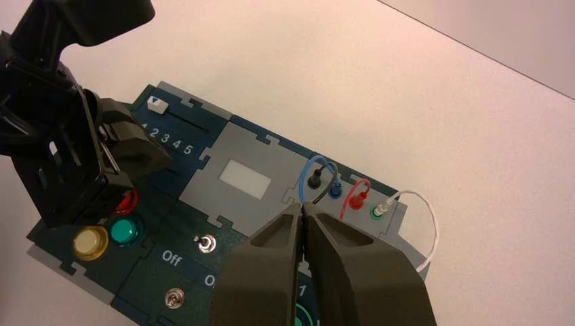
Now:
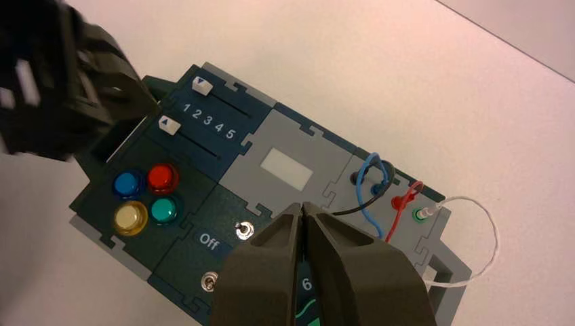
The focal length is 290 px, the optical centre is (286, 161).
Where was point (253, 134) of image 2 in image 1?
[211, 148]
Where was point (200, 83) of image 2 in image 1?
[154, 102]
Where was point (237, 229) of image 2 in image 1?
[198, 243]
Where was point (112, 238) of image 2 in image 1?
[73, 264]
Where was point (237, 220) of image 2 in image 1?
[198, 234]
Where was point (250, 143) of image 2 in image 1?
[208, 157]
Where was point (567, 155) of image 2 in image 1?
[516, 141]
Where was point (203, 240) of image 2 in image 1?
[166, 257]
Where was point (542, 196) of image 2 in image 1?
[497, 183]
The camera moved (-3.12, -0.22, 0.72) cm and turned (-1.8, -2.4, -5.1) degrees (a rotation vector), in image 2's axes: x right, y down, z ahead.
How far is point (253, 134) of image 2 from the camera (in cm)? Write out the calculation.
Same point in image 1: (211, 148)
Lens distortion: small
Corrected for the turn = (211, 148) rotated by (1.8, 2.4, 5.1) degrees = (225, 133)
Parallax in x = 225 - 253 = -28 px
Pixels from centre = 225 - 286 = -61 px
Depth = (focal length * move right - pixels from centre * move ahead) / parallax = (290 * (-3.12) - (-61) * 0.72) / (-28) = (-904.8 - (-43.92)) / (-28) = -860.88 / (-28) = 30.7 cm
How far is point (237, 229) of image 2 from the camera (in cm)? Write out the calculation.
Same point in image 1: (198, 243)
Lens distortion: small
Corrected for the turn = (198, 243) rotated by (1.8, 2.4, 5.1) degrees = (205, 225)
Parallax in x = 205 - 237 = -32 px
Pixels from centre = 205 - 286 = -81 px
Depth = (focal length * move right - pixels from centre * move ahead) / parallax = (290 * (-3.12) - (-81) * 0.72) / (-32) = (-904.8 - (-58.32)) / (-32) = -846.48 / (-32) = 26.5 cm
